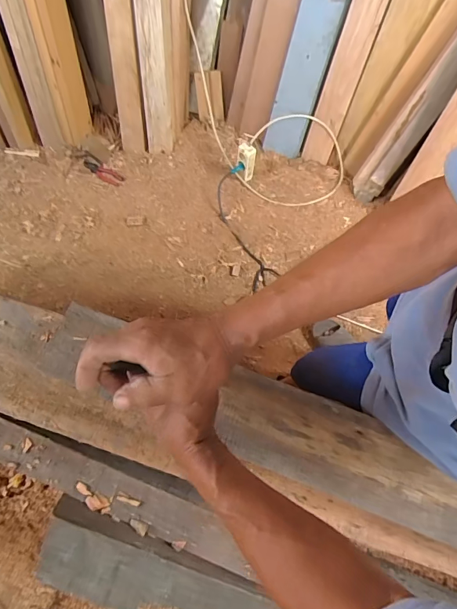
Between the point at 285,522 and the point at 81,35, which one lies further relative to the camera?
the point at 81,35

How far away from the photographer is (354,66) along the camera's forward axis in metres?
1.250

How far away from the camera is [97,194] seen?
1438 mm

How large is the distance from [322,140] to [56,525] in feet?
4.542

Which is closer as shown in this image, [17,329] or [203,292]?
[17,329]

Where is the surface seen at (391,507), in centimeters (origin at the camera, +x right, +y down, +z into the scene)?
(20.2, 25.1, 47.7)

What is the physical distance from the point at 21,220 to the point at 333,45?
122.4cm

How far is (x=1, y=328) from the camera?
0.665 m

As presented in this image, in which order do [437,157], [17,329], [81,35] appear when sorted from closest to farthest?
[17,329] → [437,157] → [81,35]

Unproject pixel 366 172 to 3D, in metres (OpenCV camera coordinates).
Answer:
(0.494, -0.471, 1.361)

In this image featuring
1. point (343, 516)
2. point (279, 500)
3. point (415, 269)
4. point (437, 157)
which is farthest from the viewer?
point (437, 157)

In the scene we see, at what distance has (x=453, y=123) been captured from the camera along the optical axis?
1105 millimetres

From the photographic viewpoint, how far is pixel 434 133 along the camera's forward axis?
1.151 m

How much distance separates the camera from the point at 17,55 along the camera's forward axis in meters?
1.244

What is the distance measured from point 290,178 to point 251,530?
1321 millimetres

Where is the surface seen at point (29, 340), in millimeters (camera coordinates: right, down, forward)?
(-329, 60, 653)

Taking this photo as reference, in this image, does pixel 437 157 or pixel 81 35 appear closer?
pixel 437 157

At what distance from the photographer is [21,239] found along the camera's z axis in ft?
4.580

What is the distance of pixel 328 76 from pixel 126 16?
0.665 metres

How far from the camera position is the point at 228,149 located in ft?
5.128

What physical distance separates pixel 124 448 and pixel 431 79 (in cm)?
125.9

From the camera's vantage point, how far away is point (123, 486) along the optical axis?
2.400ft

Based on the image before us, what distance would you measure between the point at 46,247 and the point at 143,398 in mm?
1224
